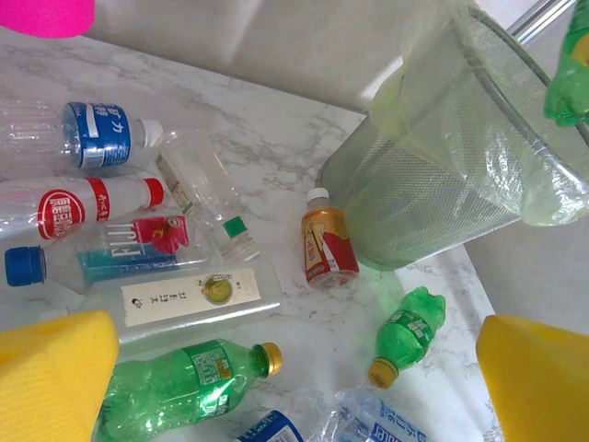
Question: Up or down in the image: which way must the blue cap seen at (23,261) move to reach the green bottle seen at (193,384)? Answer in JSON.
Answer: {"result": "down"}

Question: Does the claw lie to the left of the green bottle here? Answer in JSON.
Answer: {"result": false}

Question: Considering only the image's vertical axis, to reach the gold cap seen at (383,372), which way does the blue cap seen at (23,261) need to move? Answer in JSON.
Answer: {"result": "down"}

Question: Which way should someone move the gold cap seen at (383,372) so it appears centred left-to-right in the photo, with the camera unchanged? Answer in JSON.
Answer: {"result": "left"}

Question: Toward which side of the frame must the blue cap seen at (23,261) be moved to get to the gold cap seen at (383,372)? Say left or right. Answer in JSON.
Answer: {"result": "right"}

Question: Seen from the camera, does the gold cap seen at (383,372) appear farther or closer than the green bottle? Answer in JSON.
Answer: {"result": "farther"}

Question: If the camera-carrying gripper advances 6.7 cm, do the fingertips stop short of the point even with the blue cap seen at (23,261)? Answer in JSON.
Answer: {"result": true}

